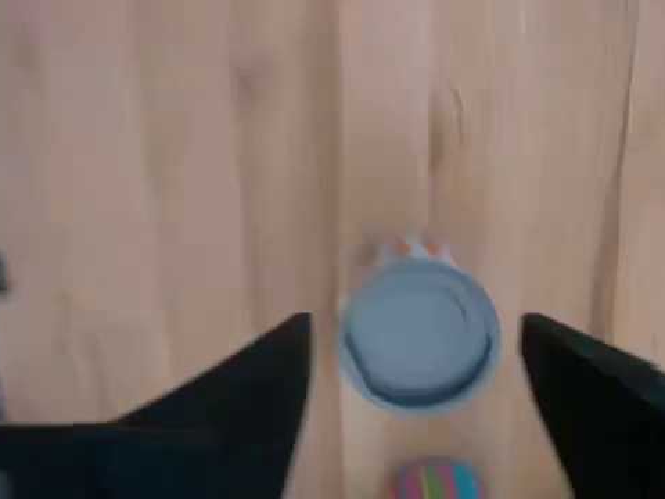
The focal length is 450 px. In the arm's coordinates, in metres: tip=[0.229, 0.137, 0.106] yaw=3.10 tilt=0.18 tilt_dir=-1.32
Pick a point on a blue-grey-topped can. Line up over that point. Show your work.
Blue-grey-topped can: pixel (421, 337)
Where the gripper would land: (417, 269)
Error right in the picture: about 0.002 m
Error up in the picture: about -0.028 m
Picture right, in the arm's axes = (cos(yaw), sin(yaw)) = (cos(3.10), sin(3.10)) = (-0.999, 0.042)
Picture up, in the arm's axes = (-sin(yaw), cos(yaw)) = (-0.042, -0.999)
Move = error right * picture right + error up * picture up = 0.002 * (-0.999, 0.042) + (-0.028) * (-0.042, -0.999) = (-0.001, 0.028) m
Target = tip + move = (0.229, 0.137) + (-0.001, 0.028) = (0.228, 0.165) m
Length of the move = sqrt((-0.001)^2 + 0.028^2) = 0.028 m
Lined up already (within 0.02 m)? 0.028 >= 0.02, so no
